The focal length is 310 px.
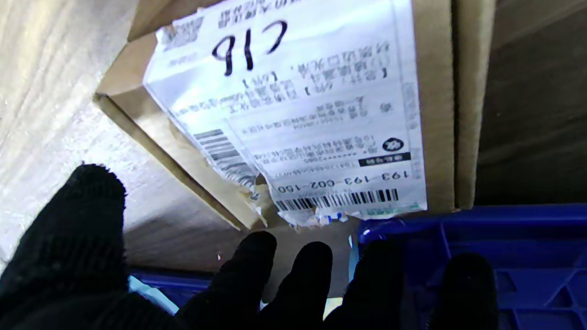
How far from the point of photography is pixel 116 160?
18.4cm

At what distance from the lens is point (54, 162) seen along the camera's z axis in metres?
0.19

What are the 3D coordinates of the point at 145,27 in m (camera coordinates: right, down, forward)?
(-0.053, -0.050, 0.109)

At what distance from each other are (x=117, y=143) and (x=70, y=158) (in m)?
0.04

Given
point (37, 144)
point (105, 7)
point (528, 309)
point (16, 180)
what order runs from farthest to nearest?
1. point (16, 180)
2. point (37, 144)
3. point (528, 309)
4. point (105, 7)

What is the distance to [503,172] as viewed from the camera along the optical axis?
0.17m

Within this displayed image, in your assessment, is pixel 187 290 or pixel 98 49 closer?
pixel 98 49

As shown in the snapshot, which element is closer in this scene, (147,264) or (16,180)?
(16,180)

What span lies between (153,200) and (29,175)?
0.278ft

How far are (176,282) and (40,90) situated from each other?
262 mm

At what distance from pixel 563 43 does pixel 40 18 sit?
0.600ft

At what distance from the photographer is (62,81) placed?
0.14 meters

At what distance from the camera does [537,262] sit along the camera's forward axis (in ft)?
0.55

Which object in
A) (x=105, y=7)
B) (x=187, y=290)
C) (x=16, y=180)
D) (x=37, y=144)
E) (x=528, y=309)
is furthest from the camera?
(x=187, y=290)

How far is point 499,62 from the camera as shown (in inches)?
4.40

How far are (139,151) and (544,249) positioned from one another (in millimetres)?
224

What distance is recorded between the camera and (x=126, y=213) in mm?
245

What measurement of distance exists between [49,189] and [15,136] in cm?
6.6

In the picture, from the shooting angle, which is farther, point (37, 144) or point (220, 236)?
point (220, 236)

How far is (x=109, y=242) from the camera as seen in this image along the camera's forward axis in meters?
0.07

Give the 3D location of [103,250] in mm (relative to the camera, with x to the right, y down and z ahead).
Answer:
(-39, 18, 64)

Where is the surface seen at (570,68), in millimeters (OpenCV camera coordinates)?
(98, -34, 112)

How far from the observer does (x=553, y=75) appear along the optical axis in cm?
11.5
